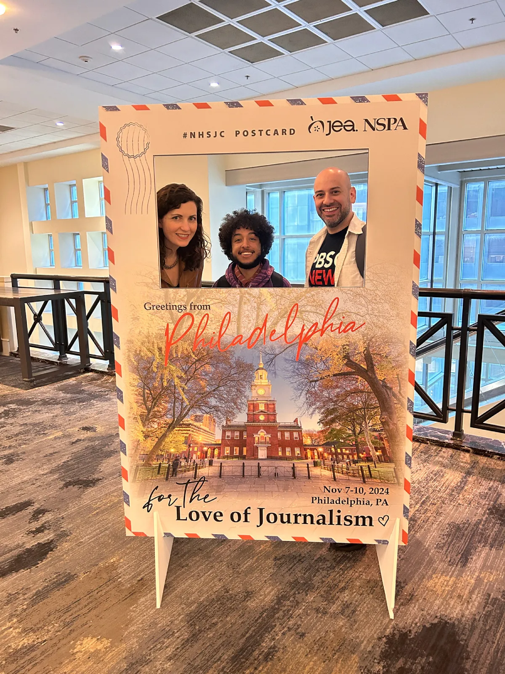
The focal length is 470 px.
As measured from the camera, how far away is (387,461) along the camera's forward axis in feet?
5.31

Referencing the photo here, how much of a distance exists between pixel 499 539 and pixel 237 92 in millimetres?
6273

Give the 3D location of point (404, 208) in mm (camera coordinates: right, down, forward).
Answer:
(463, -392, 1445)

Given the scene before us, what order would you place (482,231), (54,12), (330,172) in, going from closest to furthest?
(330,172) → (54,12) → (482,231)

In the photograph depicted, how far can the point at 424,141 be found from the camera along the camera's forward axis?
1406 mm

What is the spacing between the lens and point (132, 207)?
1493 millimetres

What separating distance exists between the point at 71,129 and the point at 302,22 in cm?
531

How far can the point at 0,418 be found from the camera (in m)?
3.75

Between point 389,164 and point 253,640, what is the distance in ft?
5.18

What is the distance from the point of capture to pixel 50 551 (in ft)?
6.82

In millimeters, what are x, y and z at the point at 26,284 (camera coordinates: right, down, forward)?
(-4941, -1147, 10383)

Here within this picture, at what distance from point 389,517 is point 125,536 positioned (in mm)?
1237

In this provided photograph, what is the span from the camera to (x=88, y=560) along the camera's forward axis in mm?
2014

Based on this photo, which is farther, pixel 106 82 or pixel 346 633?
pixel 106 82

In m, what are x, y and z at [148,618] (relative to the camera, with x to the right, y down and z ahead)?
(-0.37, 1.00, 1.68)

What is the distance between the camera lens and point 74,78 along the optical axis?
5887 mm

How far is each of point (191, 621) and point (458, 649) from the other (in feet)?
2.91

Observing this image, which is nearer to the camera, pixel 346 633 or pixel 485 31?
pixel 346 633

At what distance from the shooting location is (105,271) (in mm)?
10359

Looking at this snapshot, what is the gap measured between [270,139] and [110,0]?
3120 mm

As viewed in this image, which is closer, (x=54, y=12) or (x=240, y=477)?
(x=240, y=477)

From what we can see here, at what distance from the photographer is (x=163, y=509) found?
1.72 metres

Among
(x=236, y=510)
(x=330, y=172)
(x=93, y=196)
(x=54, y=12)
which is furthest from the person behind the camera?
(x=93, y=196)
